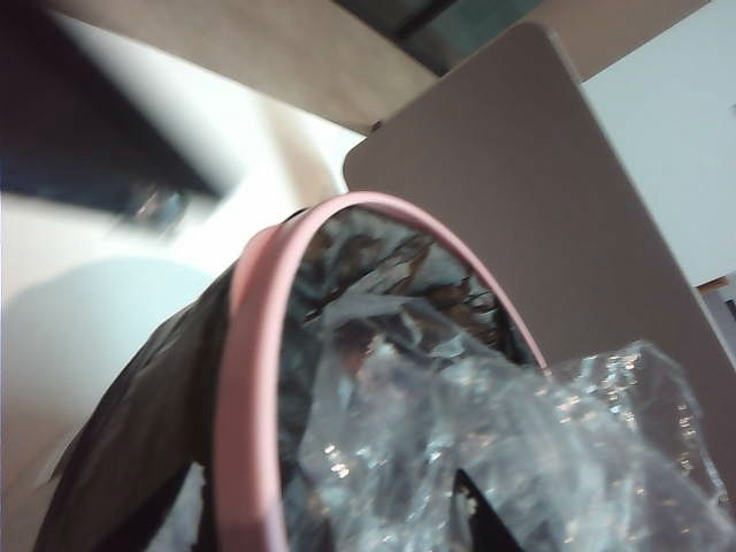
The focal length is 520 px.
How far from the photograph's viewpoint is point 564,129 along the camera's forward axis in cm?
57.9

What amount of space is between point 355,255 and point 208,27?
6.899 feet

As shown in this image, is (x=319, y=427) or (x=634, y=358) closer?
(x=319, y=427)

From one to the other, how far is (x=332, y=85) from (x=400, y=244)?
259.1 centimetres

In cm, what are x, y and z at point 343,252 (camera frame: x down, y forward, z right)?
(-0.9, 21.0, -1.3)

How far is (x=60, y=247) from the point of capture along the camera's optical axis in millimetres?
394

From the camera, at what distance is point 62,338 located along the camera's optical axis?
365 millimetres

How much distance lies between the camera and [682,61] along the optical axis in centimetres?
162.7

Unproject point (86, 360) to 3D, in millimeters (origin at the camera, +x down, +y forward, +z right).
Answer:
(61, 372, -203)

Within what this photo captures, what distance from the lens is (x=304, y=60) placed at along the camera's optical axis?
2.531m

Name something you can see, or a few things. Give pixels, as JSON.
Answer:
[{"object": "ring", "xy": [247, 378]}]

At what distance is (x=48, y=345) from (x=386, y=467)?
295mm

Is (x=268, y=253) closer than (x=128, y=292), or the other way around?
(x=268, y=253)

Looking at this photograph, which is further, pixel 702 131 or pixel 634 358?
pixel 702 131

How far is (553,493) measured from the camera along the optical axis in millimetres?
188

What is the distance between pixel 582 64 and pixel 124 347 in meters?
1.779

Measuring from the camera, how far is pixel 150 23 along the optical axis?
1.729m

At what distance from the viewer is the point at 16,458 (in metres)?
0.311
